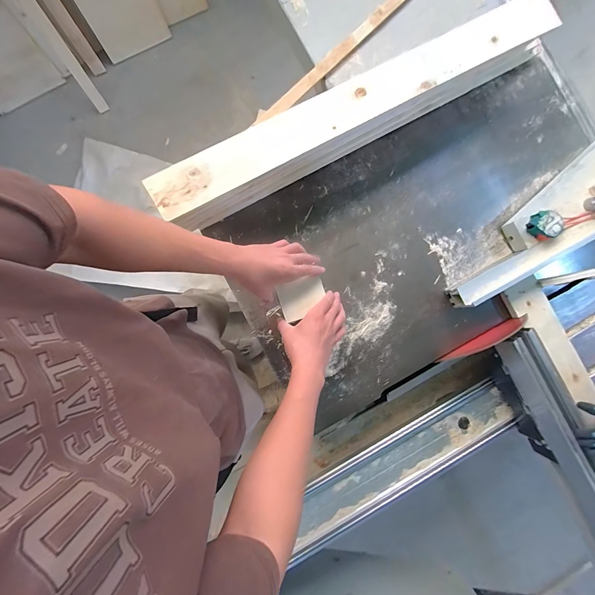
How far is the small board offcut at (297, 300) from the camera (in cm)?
57.1
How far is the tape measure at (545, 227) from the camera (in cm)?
66.4
